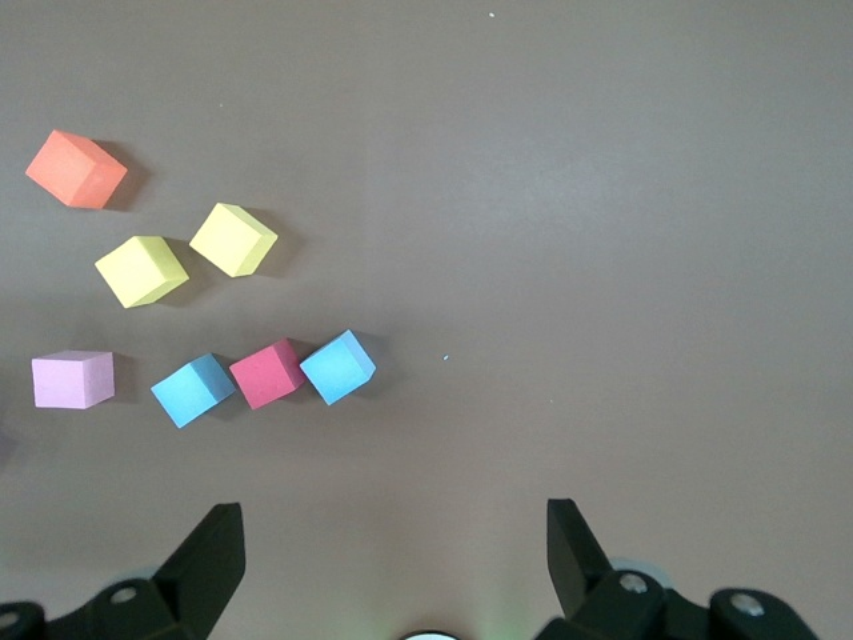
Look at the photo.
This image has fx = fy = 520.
Measure the blue block at (x=200, y=386) to the purple block at (x=69, y=379), straight line. Answer in meters. Use a full sentence.
The estimated distance from the purple block at (x=69, y=379) to the blue block at (x=200, y=386) is 0.158 meters.
